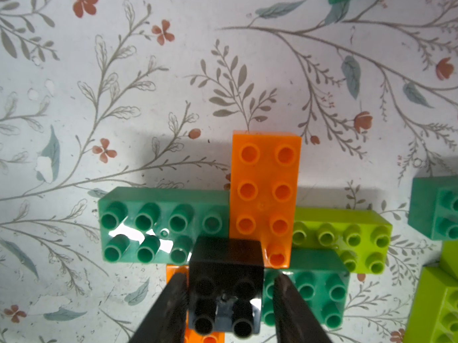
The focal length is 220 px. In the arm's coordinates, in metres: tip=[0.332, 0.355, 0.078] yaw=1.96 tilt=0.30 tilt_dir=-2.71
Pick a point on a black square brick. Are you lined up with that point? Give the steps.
Black square brick: pixel (227, 297)
Going straight down, the gripper lands at: (232, 288)
Error right in the picture ~ -0.003 m
Error up in the picture ~ -0.001 m
Picture right, in the arm's axes = (cos(yaw), sin(yaw)) = (cos(1.96), sin(1.96)) = (-0.379, 0.925)
Picture up, in the arm's axes = (-sin(yaw), cos(yaw)) = (-0.925, -0.379)
Move = error right * picture right + error up * picture up = -0.003 * (-0.379, 0.925) + (-0.001) * (-0.925, -0.379) = (0.002, -0.002) m
Target = tip + move = (0.332, 0.355) + (0.002, -0.002) = (0.334, 0.353) m
Length of the move = sqrt(0.002**2 + (-0.002)**2) = 0.003 m
Lined up (within 0.02 m)? 0.003 < 0.02, so yes
